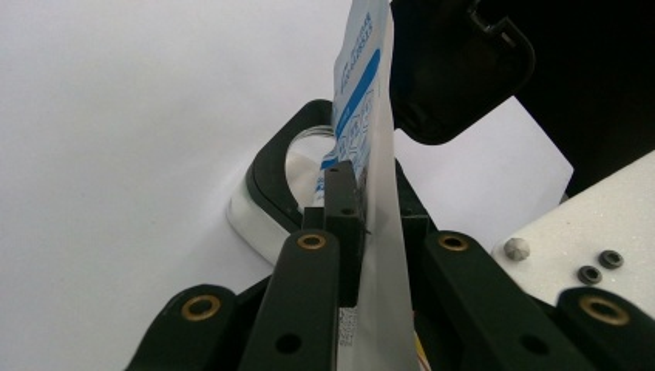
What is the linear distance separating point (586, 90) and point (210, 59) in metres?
0.876

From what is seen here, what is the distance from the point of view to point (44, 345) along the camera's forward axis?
6.53 inches

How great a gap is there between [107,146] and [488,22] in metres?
0.225

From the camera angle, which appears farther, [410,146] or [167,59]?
[410,146]

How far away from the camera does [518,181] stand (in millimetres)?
378

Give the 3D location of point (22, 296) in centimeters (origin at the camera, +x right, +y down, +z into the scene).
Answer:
(-15.4, 5.6, 16.8)

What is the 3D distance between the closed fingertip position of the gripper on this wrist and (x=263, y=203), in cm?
6.2

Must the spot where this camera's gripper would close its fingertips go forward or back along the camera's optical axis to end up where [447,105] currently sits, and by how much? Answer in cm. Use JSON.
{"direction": "forward", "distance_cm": 6.4}

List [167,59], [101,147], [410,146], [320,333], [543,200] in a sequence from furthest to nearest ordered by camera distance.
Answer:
1. [543,200]
2. [410,146]
3. [167,59]
4. [101,147]
5. [320,333]

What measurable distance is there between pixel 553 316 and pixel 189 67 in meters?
0.265

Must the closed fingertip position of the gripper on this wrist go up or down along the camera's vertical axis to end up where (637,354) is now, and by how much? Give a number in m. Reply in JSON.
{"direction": "down", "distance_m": 0.018}

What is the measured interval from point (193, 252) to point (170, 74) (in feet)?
0.428

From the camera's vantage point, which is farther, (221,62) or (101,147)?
(221,62)

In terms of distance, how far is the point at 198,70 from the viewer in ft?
0.831

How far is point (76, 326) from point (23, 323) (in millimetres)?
22

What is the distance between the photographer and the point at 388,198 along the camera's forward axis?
0.086 meters

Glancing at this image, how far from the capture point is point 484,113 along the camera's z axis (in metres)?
0.171

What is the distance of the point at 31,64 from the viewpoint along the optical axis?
20.6 cm

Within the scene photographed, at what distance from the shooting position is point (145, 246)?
0.199m

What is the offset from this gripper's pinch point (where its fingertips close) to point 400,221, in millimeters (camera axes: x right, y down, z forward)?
(9, 2, -28)

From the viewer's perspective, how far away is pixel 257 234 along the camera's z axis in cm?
20.8

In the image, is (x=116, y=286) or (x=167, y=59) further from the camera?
(x=167, y=59)

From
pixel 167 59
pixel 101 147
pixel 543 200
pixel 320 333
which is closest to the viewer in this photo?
pixel 320 333

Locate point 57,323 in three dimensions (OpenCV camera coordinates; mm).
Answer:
(-138, 71, 171)

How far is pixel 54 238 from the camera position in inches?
7.15

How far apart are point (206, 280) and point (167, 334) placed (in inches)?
6.50

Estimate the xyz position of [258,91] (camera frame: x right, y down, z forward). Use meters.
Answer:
(-0.056, -0.076, 0.270)
